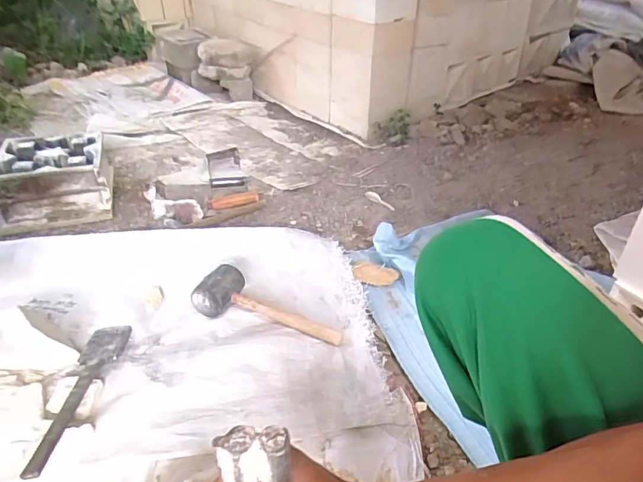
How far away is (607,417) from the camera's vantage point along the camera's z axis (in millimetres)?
320

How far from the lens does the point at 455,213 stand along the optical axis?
1199mm

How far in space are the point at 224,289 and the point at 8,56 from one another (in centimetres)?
130.3

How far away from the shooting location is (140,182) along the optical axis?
1.226m

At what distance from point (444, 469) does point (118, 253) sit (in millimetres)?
739

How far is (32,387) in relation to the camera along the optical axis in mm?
733

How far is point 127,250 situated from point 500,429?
838 millimetres

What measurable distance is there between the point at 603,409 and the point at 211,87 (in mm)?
1607

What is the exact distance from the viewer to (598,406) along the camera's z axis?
324 millimetres

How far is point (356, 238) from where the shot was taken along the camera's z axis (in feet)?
3.588

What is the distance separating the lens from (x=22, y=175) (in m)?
1.017

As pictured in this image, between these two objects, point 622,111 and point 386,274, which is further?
point 622,111

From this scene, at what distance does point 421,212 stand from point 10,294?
90.5cm

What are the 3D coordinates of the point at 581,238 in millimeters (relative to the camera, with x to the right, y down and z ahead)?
(644, -5, 1095)

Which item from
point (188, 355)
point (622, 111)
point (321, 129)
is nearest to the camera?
point (188, 355)

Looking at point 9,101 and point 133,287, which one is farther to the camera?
point 9,101

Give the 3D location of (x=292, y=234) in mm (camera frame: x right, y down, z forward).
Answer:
(-63, -15, 1028)

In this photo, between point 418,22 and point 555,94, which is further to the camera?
point 555,94

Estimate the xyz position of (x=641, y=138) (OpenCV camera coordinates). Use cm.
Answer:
(119.2, -38.2, 162.8)

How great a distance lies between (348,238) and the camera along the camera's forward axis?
42.87 inches

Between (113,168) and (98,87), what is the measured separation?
0.567 metres

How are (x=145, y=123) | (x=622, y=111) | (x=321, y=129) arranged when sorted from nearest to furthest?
(x=145, y=123)
(x=321, y=129)
(x=622, y=111)

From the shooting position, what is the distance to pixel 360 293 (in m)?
0.920
